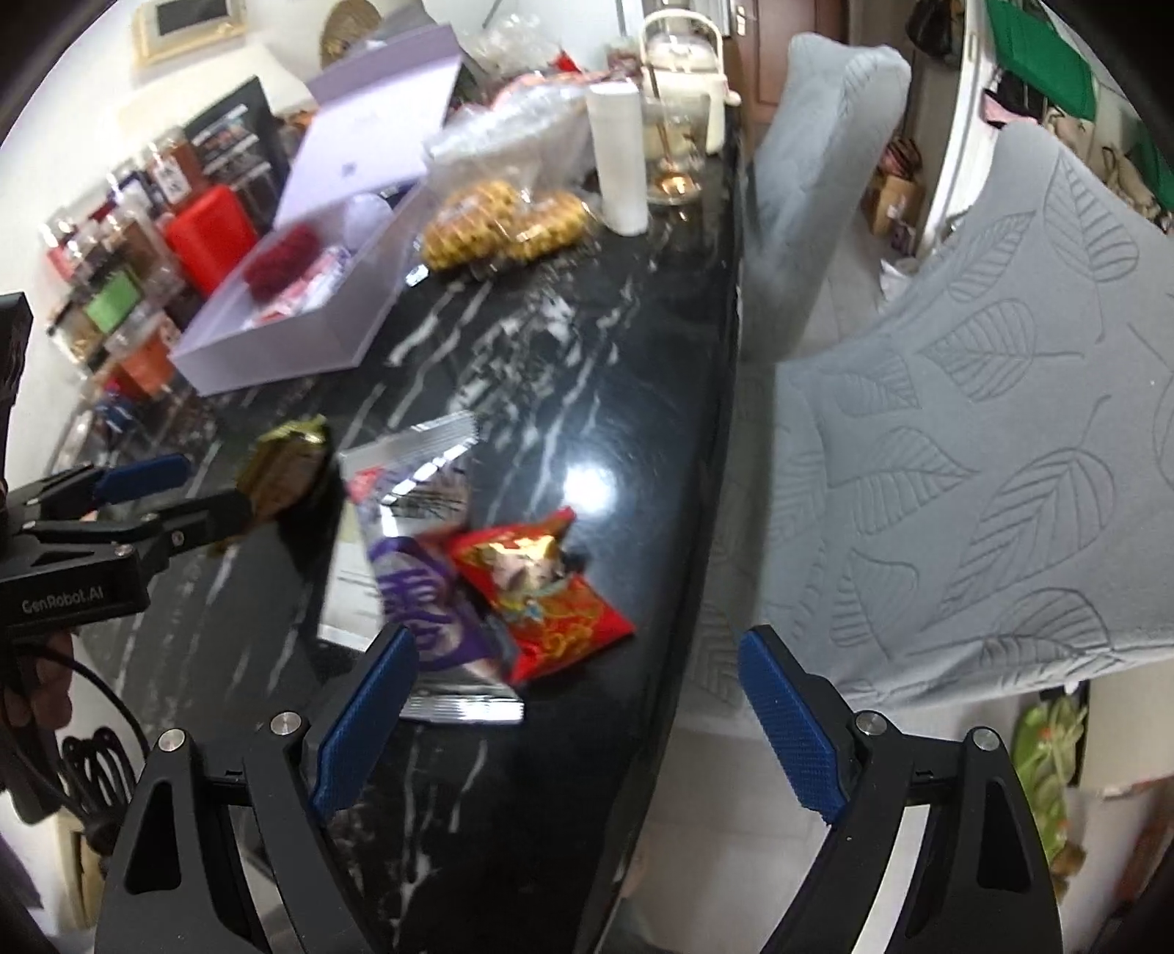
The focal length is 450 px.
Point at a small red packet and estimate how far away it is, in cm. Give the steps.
Position in the image: (552, 610)
Edges: (511, 525), (574, 662)
Apparent size = √((574 - 511)² + (662 - 525)²) = 151 px
Real size ≈ 5.7 cm
Distance from the camera = focal length · real size / apparent size = 450 · 5.7 / 151 = 17.0 cm
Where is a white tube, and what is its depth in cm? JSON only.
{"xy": [625, 200], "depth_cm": 30.1}
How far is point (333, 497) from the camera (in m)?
0.24
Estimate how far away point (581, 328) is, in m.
0.27
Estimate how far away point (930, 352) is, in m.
0.29
